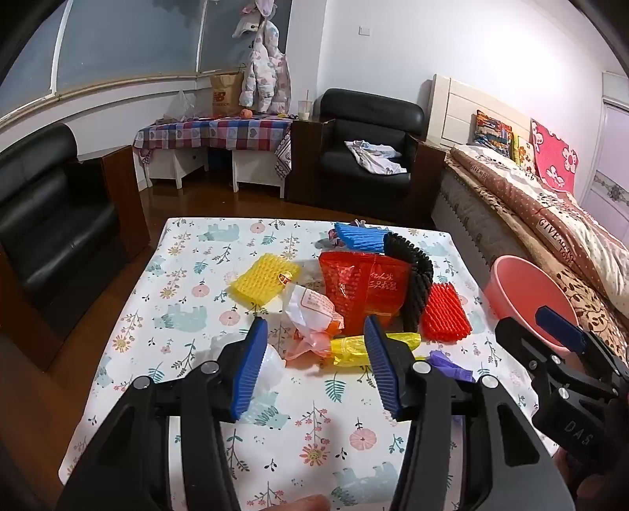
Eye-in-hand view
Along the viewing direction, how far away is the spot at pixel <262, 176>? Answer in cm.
152.3 centimetres.
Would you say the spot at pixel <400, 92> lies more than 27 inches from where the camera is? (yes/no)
Yes.
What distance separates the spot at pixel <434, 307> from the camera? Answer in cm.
26.4 centimetres.
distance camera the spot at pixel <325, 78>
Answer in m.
1.574 metres.
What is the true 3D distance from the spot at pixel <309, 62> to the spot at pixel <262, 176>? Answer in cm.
104.2 centimetres.
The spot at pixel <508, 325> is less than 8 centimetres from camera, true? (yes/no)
No.
